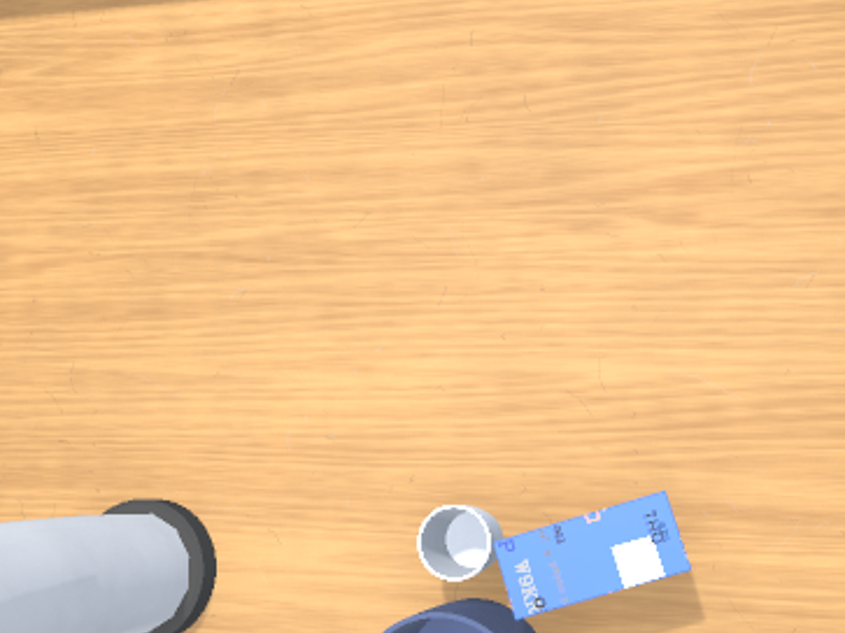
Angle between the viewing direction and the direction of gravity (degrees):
19
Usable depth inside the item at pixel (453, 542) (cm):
5.0
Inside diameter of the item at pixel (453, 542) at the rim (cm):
3.7
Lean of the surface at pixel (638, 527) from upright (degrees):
90
